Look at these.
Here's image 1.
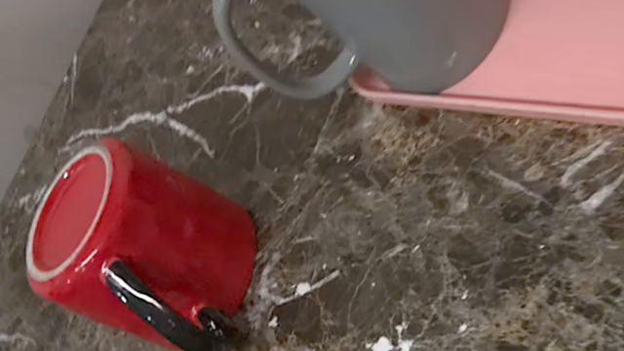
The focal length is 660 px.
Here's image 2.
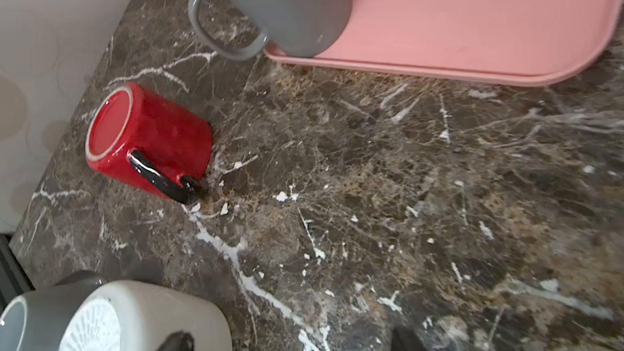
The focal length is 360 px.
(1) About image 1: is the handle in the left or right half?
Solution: left
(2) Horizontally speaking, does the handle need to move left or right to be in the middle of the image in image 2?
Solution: right
